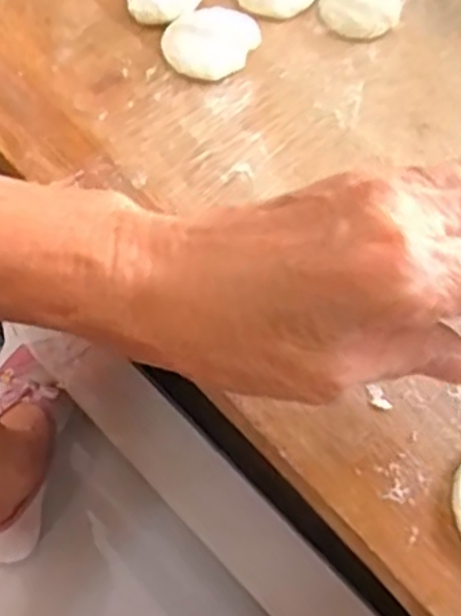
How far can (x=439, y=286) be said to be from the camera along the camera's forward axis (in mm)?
219

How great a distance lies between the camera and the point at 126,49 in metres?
0.388

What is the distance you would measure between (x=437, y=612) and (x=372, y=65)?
0.245 meters

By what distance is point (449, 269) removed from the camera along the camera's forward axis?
222mm

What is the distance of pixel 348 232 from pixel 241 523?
53.0 cm

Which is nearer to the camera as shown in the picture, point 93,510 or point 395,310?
point 395,310

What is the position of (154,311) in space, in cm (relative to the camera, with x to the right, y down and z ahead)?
(-2.2, 0.1, 23.0)

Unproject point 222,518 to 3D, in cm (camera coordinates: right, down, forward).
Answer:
(-0.7, 19.1, 71.0)

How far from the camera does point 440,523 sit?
0.281 m

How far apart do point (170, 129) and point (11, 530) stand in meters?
0.454

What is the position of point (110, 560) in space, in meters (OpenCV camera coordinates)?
(-0.110, 0.233, 0.710)

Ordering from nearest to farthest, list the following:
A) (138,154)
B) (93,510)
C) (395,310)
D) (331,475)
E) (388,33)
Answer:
(395,310), (331,475), (138,154), (388,33), (93,510)

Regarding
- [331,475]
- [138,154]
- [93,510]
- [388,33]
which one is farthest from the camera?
[93,510]

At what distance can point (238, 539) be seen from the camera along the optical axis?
703mm

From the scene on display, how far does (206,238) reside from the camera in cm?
23.6

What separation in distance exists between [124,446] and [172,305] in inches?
20.84

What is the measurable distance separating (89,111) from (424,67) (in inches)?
6.08

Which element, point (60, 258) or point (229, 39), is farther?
point (229, 39)

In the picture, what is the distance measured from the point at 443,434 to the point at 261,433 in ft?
0.219

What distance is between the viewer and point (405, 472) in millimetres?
290

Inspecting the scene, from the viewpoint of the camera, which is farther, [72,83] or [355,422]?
[72,83]

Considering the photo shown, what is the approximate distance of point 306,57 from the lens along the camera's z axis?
39.0 cm

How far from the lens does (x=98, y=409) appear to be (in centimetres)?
73.8
